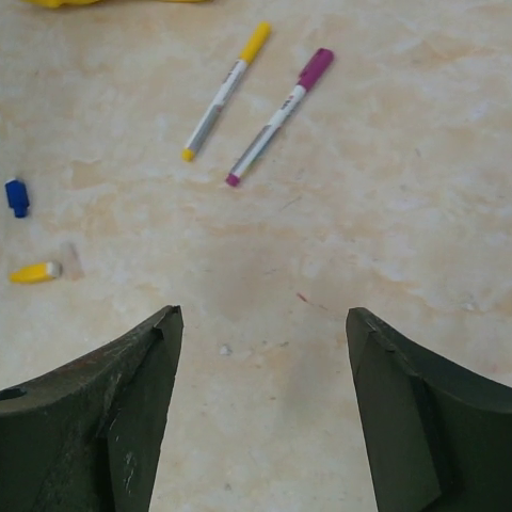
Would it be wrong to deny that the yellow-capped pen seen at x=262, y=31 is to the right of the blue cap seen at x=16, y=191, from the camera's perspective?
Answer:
Yes
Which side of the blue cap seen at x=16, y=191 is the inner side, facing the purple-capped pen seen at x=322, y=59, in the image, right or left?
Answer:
Right
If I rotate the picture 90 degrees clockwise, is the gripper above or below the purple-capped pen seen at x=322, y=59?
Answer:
Above
